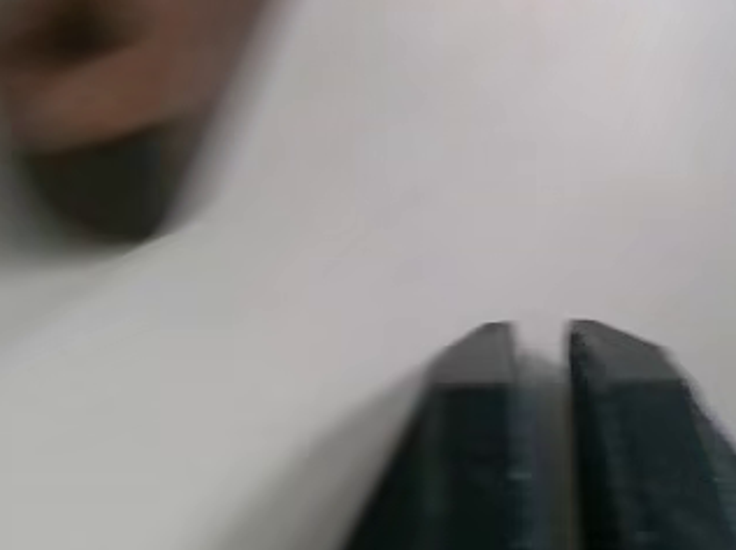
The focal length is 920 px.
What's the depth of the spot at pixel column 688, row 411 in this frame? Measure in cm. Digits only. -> 7.9
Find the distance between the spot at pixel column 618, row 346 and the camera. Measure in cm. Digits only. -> 9.6
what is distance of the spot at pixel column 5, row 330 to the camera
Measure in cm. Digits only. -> 10.1
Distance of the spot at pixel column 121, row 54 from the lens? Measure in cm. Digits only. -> 8.8
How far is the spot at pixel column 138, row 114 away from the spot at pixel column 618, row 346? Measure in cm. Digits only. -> 5.3
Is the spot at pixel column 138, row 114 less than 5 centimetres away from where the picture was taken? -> no
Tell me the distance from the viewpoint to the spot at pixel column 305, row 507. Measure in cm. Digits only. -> 9.1
